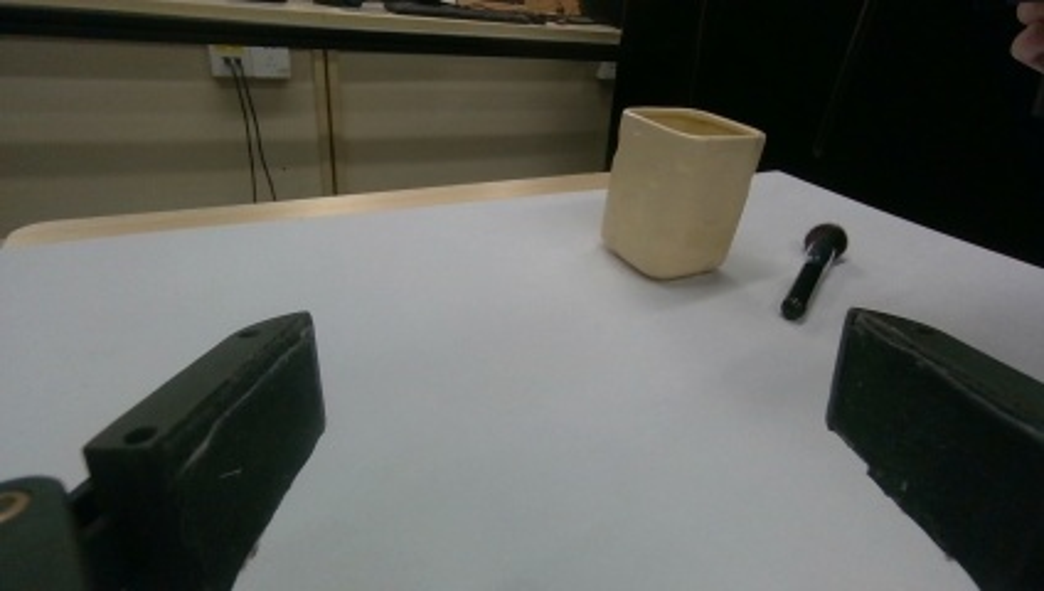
The real-world width of the beige square cup is close to 9.8 cm.
